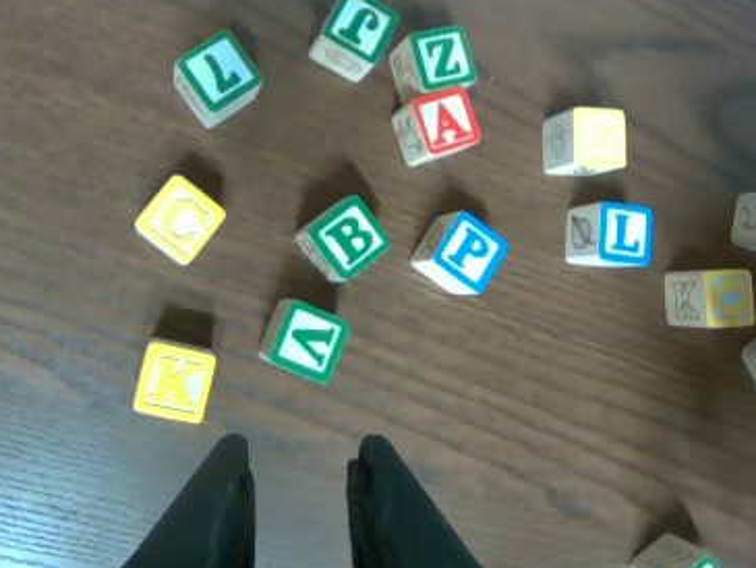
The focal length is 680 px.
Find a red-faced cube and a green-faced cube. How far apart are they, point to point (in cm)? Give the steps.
Red-faced cube: pixel (438, 129), depth ≈ 32.6 cm
Green-faced cube: pixel (216, 75), depth ≈ 30.6 cm
Difference across the image ≈ 10.7 cm
Depth difference = 32.6 − 30.6 = 2.0 cm
Total distance = √(difference across the image² + depth difference²) = √(10.7² + 2.0²) = 10.9 cm
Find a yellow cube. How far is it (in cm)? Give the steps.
Location: (179, 220)
Opposite edges: (158, 248), (202, 190)
Size in the image = √((202 − 158)² + (248 − 190)²) = 73 px
Real size ≈ 3.2 cm
Depth = focal length × real size / size in the image = 680 × 3.2 / 73 = 29.8 cm
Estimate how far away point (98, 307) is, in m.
0.316
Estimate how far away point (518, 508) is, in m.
0.350
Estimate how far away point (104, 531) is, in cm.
30.8
